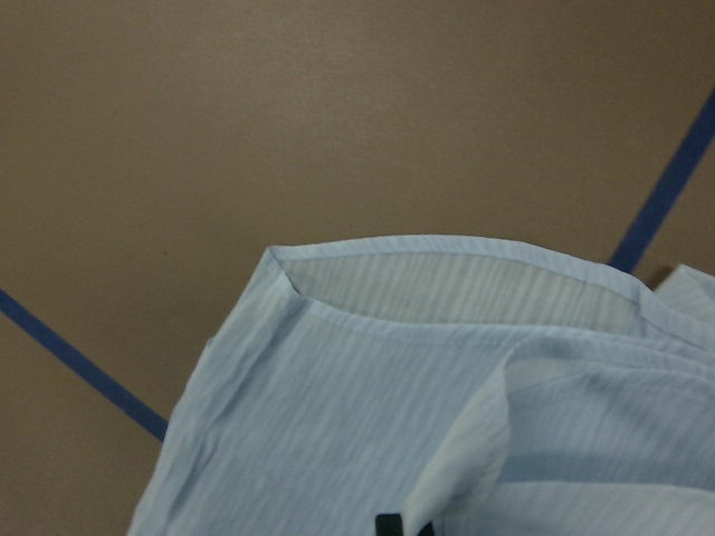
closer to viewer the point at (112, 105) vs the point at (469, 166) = point at (469, 166)
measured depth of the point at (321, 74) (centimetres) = 25.1
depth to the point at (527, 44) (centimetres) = 22.8
